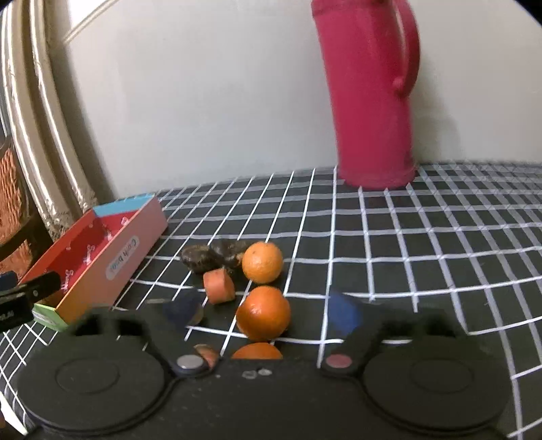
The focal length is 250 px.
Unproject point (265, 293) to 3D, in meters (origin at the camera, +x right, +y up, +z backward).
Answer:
(0.000, -0.046, -0.177)

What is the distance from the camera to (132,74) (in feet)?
1.45

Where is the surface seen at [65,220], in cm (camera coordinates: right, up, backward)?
(-58.0, 2.5, -56.0)

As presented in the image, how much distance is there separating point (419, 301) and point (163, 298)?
248 mm

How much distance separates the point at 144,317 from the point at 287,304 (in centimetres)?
11.9

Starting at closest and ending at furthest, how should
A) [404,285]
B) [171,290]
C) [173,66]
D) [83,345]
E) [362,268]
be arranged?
[83,345] → [404,285] → [362,268] → [171,290] → [173,66]

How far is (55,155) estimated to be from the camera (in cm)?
50.6

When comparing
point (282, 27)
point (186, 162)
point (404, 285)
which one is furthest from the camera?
point (186, 162)

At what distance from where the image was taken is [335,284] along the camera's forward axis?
215mm

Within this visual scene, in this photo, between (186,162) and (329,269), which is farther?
(186,162)

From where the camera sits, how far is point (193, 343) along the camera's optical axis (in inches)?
7.57

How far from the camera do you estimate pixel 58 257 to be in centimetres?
30.5

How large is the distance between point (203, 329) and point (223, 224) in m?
0.18

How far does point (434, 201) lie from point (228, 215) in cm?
29.8

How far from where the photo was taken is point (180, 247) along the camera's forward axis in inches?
12.82

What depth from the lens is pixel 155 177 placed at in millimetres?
586

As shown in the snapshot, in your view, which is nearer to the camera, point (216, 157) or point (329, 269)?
point (329, 269)

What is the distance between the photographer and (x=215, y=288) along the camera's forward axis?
0.21 metres

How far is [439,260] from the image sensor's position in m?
0.20

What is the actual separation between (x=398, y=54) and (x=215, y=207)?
364 mm

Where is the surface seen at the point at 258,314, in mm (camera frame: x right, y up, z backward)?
(-5, -59, -168)

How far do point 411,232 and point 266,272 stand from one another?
0.547 feet

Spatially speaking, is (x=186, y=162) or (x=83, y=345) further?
(x=186, y=162)
